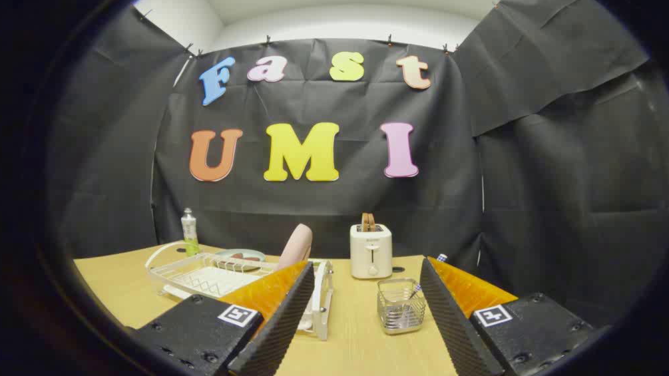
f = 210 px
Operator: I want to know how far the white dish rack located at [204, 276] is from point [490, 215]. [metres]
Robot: 1.19
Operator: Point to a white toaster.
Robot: [371, 251]
